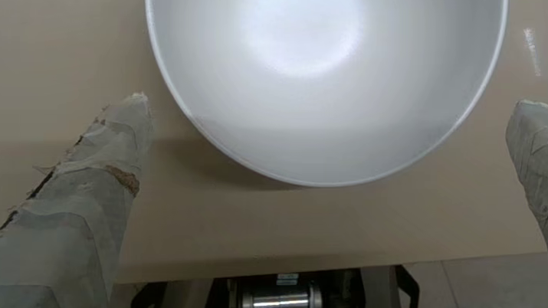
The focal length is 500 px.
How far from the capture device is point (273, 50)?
0.659 feet

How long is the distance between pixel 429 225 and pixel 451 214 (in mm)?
13

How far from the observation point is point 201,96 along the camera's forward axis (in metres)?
0.164

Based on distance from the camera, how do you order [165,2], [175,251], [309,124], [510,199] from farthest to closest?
[510,199]
[175,251]
[309,124]
[165,2]

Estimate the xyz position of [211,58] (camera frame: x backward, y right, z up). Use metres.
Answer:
(-0.182, -0.023, 0.035)

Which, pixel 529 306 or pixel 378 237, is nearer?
pixel 378 237

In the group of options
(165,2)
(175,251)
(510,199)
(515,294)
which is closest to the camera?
(165,2)

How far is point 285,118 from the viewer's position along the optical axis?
188 millimetres

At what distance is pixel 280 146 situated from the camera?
0.572 feet

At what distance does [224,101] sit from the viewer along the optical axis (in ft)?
0.577

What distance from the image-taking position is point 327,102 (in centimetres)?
19.5

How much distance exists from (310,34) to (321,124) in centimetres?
4.1

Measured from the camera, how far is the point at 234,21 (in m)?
0.195

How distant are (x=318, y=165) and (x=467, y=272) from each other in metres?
1.261

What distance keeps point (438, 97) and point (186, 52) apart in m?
0.088

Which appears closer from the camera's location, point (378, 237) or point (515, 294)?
point (378, 237)

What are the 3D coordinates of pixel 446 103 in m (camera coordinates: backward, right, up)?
(-0.169, 0.060, 0.018)

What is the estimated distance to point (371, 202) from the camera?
242mm

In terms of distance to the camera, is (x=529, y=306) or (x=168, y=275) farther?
(x=529, y=306)

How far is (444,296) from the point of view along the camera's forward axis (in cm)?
127.7

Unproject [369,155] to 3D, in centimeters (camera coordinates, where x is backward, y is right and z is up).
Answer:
(-17.2, 3.3, -0.1)

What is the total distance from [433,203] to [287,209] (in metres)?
0.075

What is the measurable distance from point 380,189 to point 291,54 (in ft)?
0.273
